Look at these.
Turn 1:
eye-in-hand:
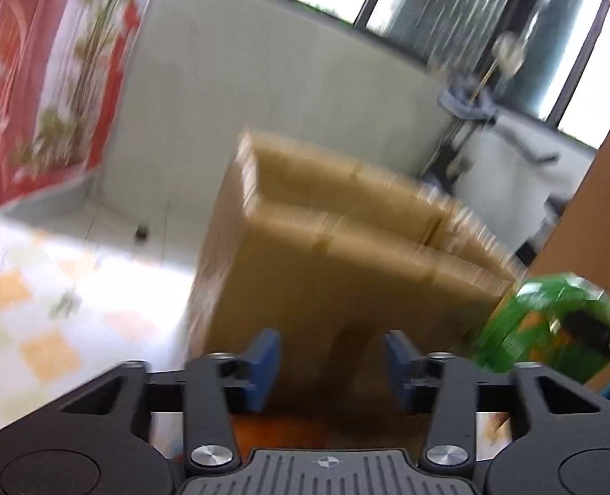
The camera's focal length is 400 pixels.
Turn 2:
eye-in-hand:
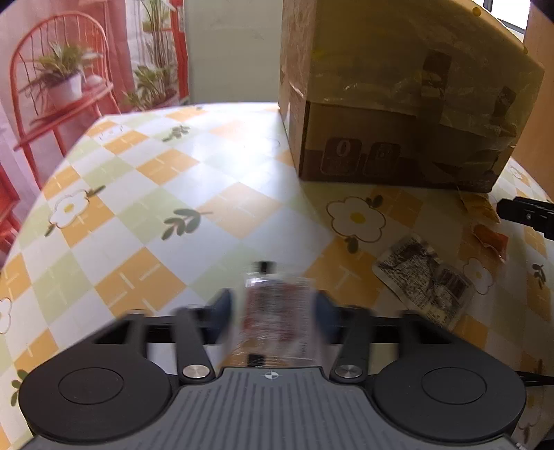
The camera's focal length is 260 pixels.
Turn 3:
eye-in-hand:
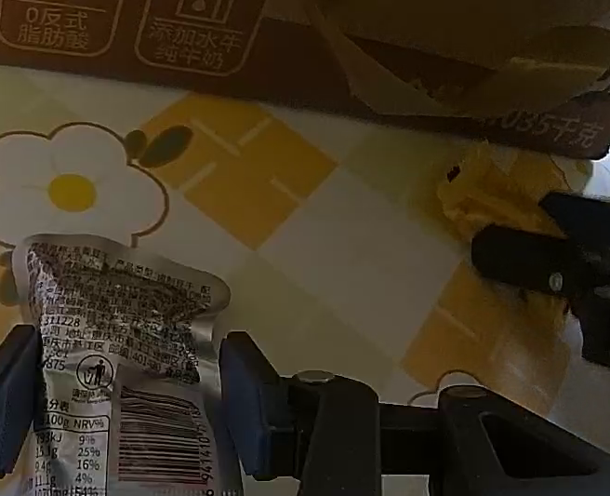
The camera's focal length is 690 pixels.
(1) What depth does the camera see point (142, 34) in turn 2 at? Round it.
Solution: Estimated at 0.65 m.
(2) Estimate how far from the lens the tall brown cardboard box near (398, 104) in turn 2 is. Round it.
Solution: That's 0.17 m.
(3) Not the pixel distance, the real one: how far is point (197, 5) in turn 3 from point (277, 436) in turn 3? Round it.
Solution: It's about 0.13 m.
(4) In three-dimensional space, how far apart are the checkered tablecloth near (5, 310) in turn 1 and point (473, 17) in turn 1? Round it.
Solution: 1.94 m or so.
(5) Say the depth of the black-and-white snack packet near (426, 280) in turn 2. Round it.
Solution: That's 0.17 m.
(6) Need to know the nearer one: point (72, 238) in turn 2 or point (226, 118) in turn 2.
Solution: Point (72, 238) in turn 2 is nearer the lens.
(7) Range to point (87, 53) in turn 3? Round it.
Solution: The depth is 0.19 m.
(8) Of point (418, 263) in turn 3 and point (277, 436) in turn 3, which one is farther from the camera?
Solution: Point (418, 263) in turn 3 is more distant.
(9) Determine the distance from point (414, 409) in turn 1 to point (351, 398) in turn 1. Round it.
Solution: Roughly 0.24 m.
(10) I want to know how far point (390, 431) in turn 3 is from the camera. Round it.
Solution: Point (390, 431) in turn 3 sits about 0.10 m away.
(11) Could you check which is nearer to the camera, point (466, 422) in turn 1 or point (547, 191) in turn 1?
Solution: Pretty sure it's point (466, 422) in turn 1.
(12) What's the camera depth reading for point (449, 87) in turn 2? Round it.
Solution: It's 0.15 m away.
